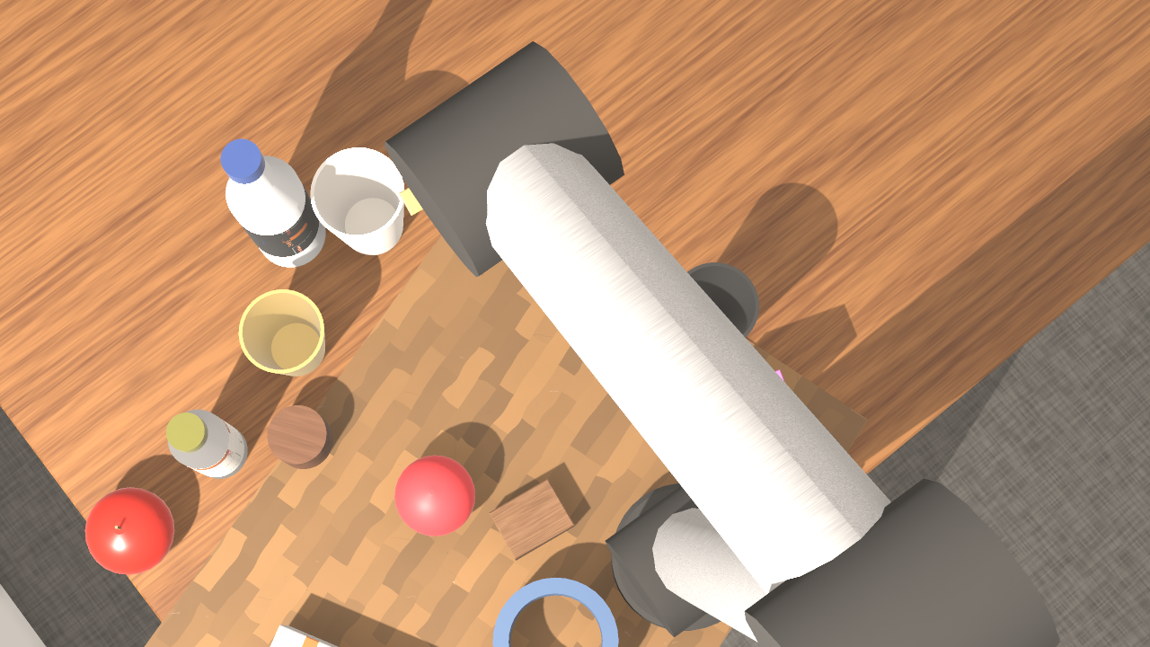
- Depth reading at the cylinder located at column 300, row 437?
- About 1.40 m
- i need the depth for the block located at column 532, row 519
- About 1.40 m
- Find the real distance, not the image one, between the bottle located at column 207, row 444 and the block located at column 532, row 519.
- About 0.27 m
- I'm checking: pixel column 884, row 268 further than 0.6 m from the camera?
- Yes
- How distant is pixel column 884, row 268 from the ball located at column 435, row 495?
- About 0.44 m
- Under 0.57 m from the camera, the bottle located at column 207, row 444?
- No
